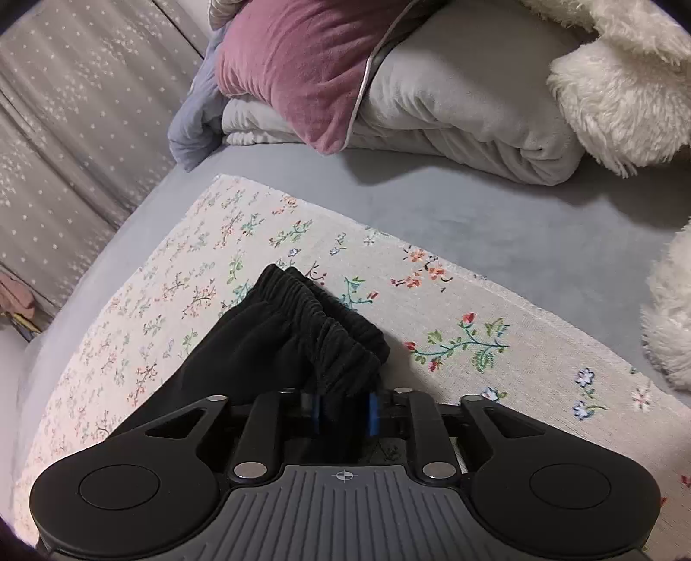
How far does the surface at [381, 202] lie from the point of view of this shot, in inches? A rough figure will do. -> 9 in
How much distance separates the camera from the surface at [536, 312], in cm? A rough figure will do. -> 13 cm
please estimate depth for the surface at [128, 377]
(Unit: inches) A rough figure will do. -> 11 in
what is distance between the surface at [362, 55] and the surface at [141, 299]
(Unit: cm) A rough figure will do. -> 41 cm
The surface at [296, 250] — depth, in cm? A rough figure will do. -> 25 cm
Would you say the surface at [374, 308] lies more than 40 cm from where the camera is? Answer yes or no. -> no
